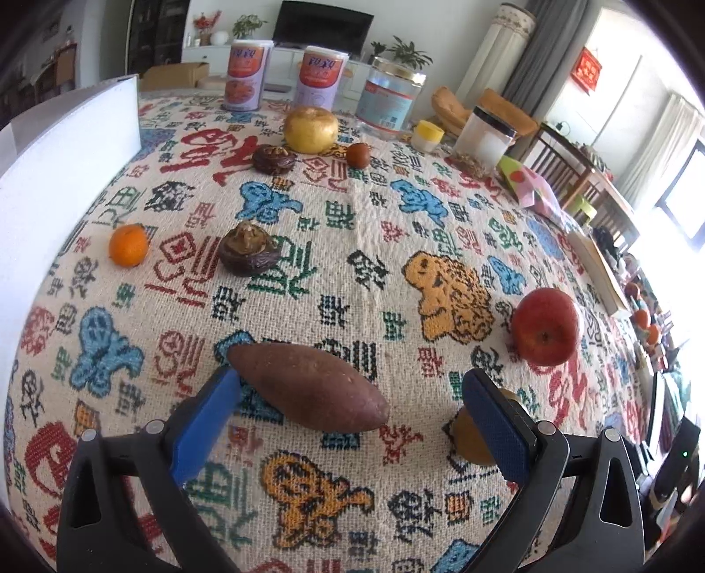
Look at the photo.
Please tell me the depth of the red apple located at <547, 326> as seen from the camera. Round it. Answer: 17 cm
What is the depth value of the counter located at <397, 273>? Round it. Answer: 22 cm
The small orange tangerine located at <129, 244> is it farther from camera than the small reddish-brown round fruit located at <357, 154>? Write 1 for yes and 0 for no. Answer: 0
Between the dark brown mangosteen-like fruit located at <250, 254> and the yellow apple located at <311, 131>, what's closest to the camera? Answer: the dark brown mangosteen-like fruit
